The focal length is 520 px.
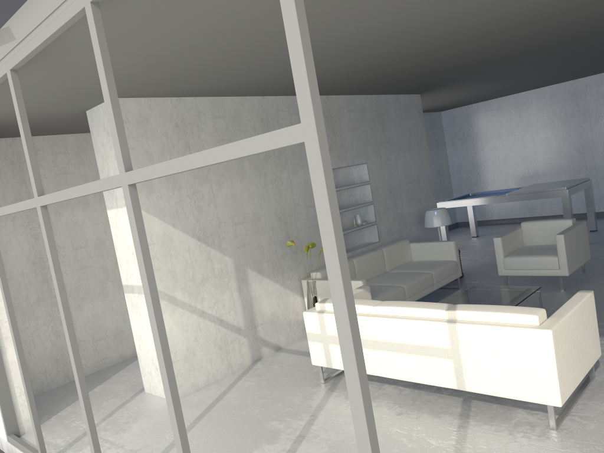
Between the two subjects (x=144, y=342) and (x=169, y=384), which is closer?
(x=169, y=384)

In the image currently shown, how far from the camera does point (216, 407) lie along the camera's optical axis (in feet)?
13.3

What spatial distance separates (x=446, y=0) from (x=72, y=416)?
423 centimetres

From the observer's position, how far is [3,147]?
16.5 feet

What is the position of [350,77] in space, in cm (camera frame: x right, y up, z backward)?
(47, 144, -506)

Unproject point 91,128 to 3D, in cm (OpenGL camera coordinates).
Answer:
(-178, 83, -443)

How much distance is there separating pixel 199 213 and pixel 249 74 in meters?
1.30

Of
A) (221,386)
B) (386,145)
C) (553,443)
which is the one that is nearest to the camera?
(553,443)

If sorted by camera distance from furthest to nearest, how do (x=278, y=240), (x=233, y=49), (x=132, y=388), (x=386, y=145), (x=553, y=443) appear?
(x=386, y=145) > (x=278, y=240) > (x=132, y=388) > (x=233, y=49) > (x=553, y=443)

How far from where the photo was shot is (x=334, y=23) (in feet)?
10.2

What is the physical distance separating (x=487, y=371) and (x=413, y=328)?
522 mm

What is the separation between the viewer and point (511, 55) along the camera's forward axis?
5.44 metres

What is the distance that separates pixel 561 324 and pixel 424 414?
103 centimetres

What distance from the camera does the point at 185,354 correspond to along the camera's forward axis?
443cm

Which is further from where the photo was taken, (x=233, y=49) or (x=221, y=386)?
(x=221, y=386)

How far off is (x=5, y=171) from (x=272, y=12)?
3.59m

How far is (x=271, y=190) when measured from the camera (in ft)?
17.2

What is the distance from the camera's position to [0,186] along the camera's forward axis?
16.3 feet

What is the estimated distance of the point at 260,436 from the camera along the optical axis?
3458mm

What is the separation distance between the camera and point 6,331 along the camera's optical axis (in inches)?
163

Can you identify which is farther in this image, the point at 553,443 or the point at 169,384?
the point at 553,443

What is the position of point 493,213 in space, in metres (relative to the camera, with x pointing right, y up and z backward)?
(3.93, 0.26, -10.70)

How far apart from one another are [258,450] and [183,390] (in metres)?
1.34
